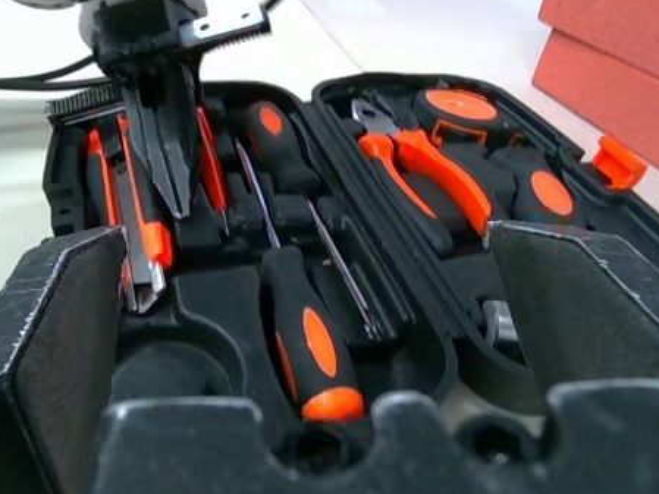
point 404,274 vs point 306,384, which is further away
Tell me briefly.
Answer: That's point 404,274.
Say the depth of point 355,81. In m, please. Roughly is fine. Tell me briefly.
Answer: Depth: 0.38 metres.
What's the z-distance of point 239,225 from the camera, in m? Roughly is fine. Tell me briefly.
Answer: The depth is 0.27 metres.
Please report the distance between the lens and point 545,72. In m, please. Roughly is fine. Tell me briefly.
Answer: 0.47 metres, roughly.
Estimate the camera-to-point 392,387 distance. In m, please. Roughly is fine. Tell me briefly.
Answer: Point 392,387 sits about 0.22 metres away.
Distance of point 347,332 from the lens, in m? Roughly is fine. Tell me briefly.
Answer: I'd say 0.23 metres.
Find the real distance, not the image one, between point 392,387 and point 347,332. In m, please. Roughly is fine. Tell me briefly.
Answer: About 0.03 metres, straight-line.
